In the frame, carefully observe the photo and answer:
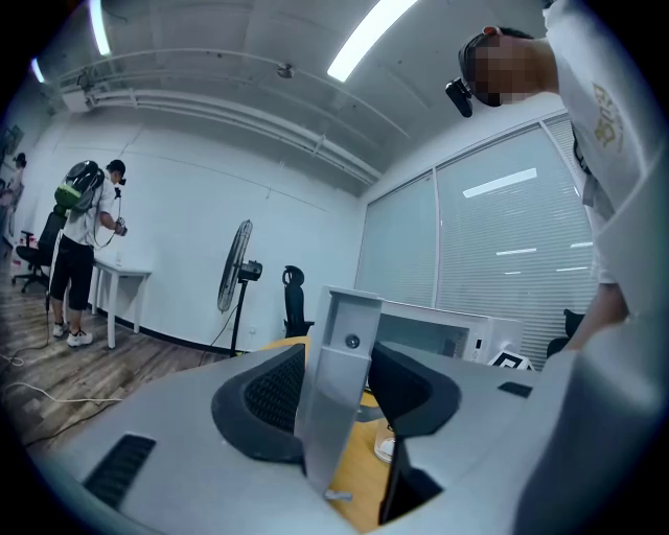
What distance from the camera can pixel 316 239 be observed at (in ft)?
6.655

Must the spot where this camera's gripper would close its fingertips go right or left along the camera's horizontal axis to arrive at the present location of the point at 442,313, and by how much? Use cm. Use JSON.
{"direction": "right", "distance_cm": 25.5}

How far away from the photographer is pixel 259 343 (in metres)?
1.591

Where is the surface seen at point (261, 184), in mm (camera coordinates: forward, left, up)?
(1793, 939, 1046)

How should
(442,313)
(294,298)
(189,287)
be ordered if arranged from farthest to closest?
(189,287) > (294,298) > (442,313)

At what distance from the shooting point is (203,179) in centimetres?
145.2

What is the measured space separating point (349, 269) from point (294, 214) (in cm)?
102.5

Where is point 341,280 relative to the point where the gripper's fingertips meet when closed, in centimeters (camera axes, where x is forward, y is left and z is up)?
(195.6, -7.3, -14.2)

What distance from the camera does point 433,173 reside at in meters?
1.277

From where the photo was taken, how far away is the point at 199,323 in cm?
134.5

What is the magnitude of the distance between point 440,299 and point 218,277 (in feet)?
6.868

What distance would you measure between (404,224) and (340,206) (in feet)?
3.551

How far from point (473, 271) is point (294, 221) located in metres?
1.897

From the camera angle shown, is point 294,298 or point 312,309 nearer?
point 294,298

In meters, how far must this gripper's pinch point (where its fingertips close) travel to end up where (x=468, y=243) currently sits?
1.253

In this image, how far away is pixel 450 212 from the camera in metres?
1.090

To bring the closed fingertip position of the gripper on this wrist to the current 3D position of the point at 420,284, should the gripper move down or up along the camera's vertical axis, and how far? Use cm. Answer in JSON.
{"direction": "down", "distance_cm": 10.1}

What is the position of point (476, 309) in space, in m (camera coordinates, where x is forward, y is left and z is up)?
(0.779, -0.884, -0.277)

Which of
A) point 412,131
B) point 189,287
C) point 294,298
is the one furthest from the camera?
point 412,131

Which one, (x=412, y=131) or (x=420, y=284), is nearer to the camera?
(x=420, y=284)

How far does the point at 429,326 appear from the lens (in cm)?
36.2

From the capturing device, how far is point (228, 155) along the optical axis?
160.1cm

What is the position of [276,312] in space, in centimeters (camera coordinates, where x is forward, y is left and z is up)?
(171.4, 67.3, -54.3)

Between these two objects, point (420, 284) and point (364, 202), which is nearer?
point (420, 284)

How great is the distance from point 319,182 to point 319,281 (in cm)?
144.9

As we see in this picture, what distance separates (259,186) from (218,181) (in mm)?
521

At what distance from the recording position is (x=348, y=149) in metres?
2.198
